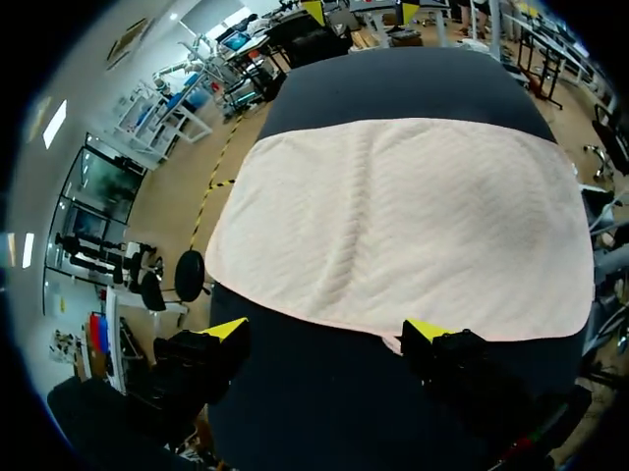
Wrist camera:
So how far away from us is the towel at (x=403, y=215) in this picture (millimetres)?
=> 257
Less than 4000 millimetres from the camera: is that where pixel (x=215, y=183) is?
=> yes
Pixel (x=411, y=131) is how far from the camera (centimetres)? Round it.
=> 28
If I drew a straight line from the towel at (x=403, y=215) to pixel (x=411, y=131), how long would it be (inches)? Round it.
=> 6
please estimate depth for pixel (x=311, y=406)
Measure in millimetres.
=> 225
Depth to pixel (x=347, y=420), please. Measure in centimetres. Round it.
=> 20
